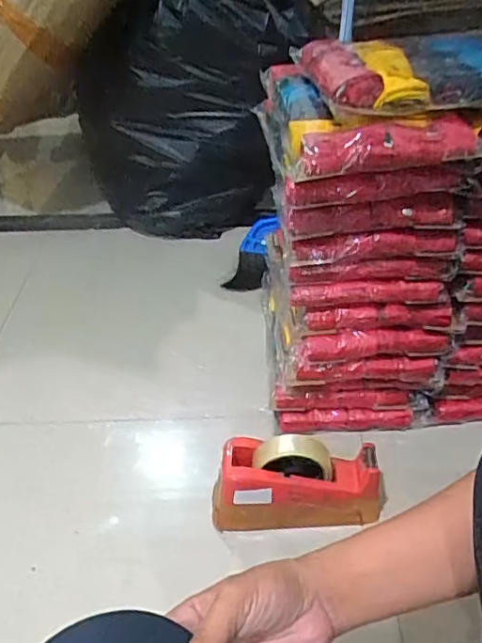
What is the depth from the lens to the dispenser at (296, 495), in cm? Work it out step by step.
Edges: (213, 489), (384, 489)
Actual span parallel to the image plane ~ 20.9 cm
Span in pixels = 384 - 213 = 171 px
Focal length ~ 570 px
Distance = focal length * actual span / span in pixels = 570 * 20.9 / 171 = 69.7 cm
